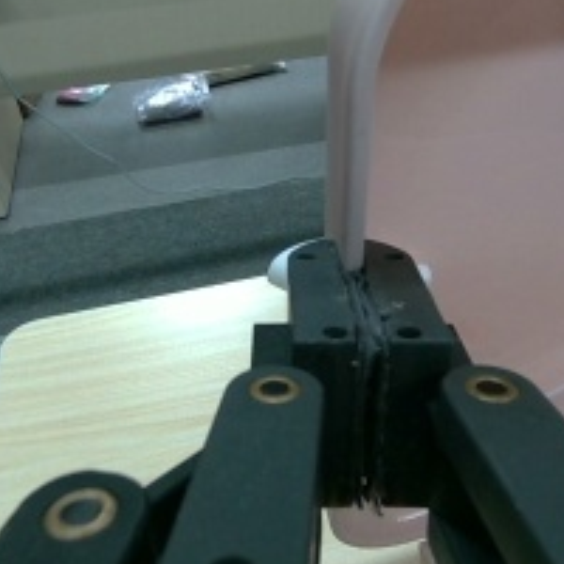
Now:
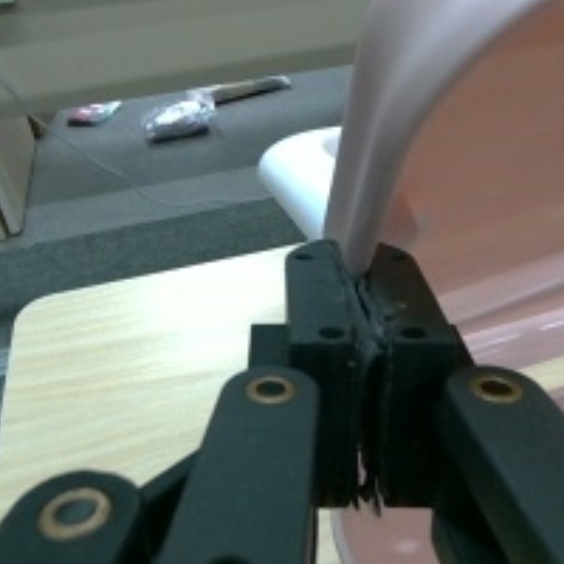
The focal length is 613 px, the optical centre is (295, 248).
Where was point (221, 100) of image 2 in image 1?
[215, 82]
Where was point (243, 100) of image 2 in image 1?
[237, 83]
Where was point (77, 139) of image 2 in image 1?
[66, 120]
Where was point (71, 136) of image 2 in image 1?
[60, 117]
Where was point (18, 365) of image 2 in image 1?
[3, 401]
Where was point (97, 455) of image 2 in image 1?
hidden
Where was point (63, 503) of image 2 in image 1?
on the gripper
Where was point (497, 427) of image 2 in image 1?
on the gripper
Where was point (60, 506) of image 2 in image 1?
on the gripper
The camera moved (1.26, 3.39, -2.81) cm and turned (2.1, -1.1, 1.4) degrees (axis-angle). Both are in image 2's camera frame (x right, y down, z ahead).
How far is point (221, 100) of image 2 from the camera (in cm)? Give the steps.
In image 1: (215, 82)
Lens distortion: small
Corrected for the turn = (215, 82) rotated by (-2.1, 1.1, -1.4) degrees = (224, 108)
Shift in y = 108 - 100 = 8 px, too small to triangulate
Depth ≈ 213.0 cm
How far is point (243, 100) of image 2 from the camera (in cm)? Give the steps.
In image 1: (237, 83)
Lens distortion: small
Corrected for the turn = (237, 83) rotated by (-2.1, 1.1, -1.4) degrees = (246, 108)
Shift in y = 108 - 100 = 8 px, too small to triangulate
Depth ≈ 215.0 cm
